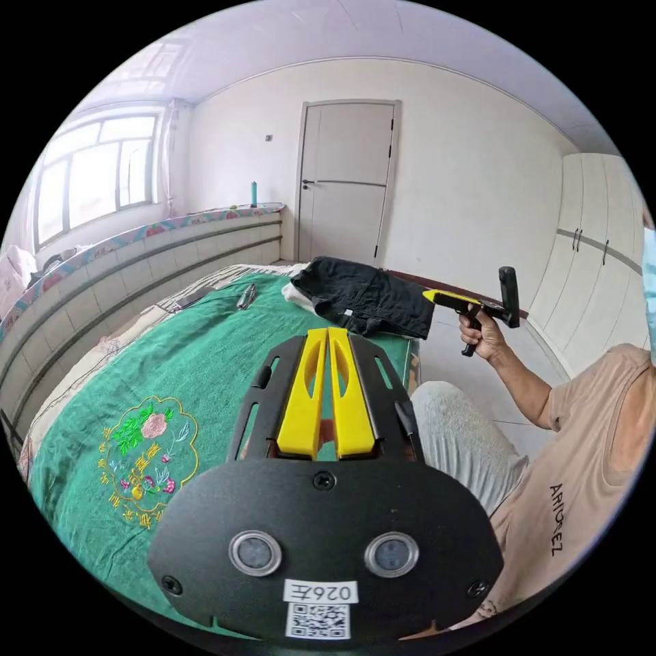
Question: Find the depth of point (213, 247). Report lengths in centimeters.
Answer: 129.4

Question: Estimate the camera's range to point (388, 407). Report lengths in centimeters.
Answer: 7.5

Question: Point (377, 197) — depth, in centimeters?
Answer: 165.2

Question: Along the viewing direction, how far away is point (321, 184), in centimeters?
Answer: 171.2

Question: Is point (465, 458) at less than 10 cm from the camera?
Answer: No

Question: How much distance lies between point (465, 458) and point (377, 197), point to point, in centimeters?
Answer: 216.8

